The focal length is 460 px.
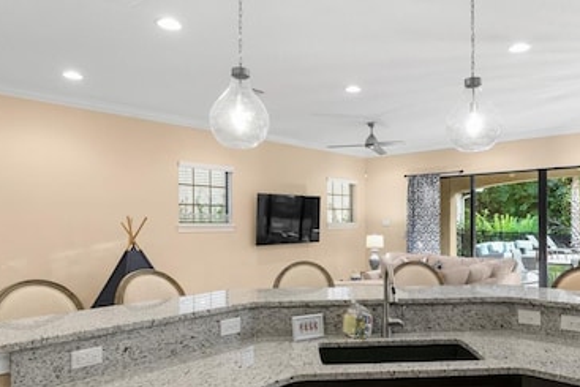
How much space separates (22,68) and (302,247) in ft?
15.4

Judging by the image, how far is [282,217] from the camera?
24.2 feet

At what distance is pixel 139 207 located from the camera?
230 inches

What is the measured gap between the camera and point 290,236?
7.44m

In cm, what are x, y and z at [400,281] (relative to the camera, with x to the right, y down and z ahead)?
(97, 78, 384)

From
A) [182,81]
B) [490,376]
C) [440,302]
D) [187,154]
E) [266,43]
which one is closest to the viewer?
[490,376]

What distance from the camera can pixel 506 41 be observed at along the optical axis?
136 inches

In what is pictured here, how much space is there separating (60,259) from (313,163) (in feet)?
14.1

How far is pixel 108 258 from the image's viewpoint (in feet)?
18.2

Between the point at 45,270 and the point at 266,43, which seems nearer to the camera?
the point at 266,43

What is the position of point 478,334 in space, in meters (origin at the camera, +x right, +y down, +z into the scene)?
(1.05, 0.79, 2.40)

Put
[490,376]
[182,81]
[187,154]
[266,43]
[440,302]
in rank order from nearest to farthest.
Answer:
1. [490,376]
2. [440,302]
3. [266,43]
4. [182,81]
5. [187,154]

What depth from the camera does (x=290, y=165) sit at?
25.3 ft

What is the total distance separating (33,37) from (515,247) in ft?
22.8

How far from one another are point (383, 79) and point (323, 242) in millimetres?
4205

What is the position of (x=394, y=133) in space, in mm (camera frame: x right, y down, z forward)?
(1654, -924, 7051)

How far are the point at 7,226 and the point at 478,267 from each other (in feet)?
18.7

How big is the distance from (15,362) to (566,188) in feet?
23.6

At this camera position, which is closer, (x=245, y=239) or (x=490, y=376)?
(x=490, y=376)

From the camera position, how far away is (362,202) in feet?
29.8

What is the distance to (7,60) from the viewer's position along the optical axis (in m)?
4.31

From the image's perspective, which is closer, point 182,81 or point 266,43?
point 266,43

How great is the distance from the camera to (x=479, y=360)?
1.94 m
